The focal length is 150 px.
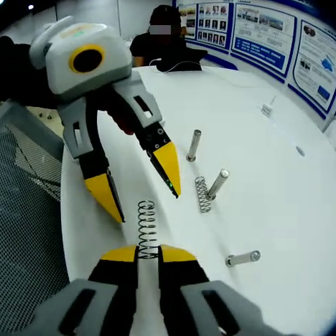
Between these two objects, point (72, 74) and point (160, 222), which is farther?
point (160, 222)

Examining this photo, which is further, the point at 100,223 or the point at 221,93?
the point at 221,93

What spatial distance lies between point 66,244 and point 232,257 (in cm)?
21.8

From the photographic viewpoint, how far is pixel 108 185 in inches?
4.60

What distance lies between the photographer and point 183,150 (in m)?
0.268

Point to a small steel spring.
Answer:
(146,225)

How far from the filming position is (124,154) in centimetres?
25.2

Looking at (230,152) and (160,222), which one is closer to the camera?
(160,222)

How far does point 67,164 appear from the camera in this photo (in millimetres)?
230

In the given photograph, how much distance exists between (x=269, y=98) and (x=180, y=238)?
28.62 inches

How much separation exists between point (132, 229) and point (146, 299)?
0.092m

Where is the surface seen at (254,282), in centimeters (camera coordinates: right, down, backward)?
(12.5, 15.1, -13.7)

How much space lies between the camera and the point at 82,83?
3.97 inches

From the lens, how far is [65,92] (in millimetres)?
99

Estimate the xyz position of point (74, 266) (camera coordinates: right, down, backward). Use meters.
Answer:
(-0.114, 0.124, -0.133)

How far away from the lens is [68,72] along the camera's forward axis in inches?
3.18

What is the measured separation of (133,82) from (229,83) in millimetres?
611

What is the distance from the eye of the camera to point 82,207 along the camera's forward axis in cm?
18.6
